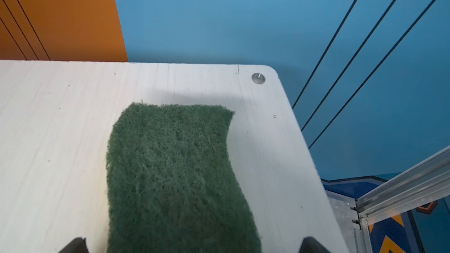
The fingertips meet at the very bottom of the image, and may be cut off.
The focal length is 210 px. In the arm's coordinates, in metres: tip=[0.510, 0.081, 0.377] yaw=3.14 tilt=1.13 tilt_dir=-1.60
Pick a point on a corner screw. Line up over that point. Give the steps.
Corner screw: at (258, 78)
Spot straight below the gripper: (194, 248)
Gap right in the picture ≈ 0.059 m
Gap up in the picture ≈ 0.131 m
Picture right, in the arm's axes = (cos(yaw), sin(yaw)) = (cos(3.14), sin(3.14)) = (-1.000, 0.002)
Picture up, in the arm's axes = (-sin(yaw), cos(yaw)) = (-0.002, -1.000)
Move = gap right * picture right + gap up * picture up = 0.059 * (-1.000, 0.002) + 0.131 * (-0.002, -1.000) = (-0.059, -0.131) m
Goal = tip + move = (0.510, 0.081) + (-0.059, -0.131) = (0.451, -0.050) m
Length of the move = sqrt((-0.059)^2 + (-0.131)^2) = 0.144 m
Lined up to begin with (within 0.02 m)? 0.144 >= 0.02, so no
